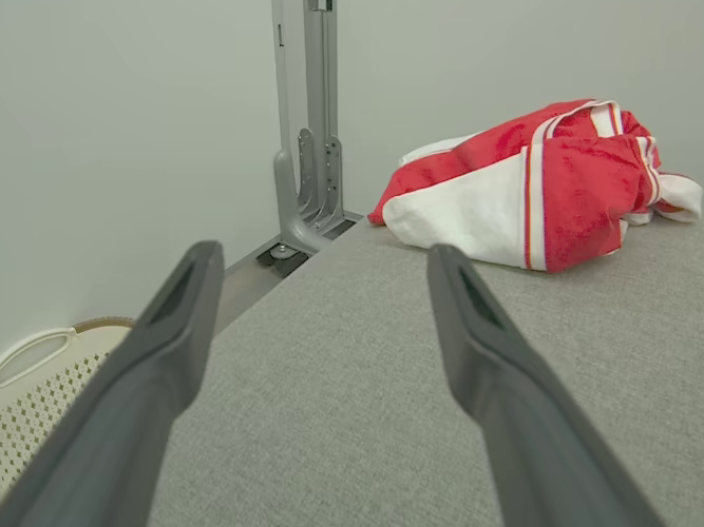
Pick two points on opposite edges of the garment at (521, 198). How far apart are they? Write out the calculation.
True size: about 18.8 cm
Edges: (399, 239), (657, 154)
Apparent size = sqrt((657 - 399)^2 + (239 - 154)^2) = 272 px
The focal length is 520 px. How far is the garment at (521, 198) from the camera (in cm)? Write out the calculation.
Distance from the camera = focal length * true size / apparent size = 520 * 18.8 / 272 = 35.9 cm
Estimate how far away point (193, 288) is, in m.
0.087
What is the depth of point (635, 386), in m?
0.270
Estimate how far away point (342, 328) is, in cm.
33.8
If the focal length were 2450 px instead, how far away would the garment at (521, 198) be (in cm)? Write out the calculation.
Distance from the camera = focal length * true size / apparent size = 2450 * 18.8 / 272 = 169.3 cm
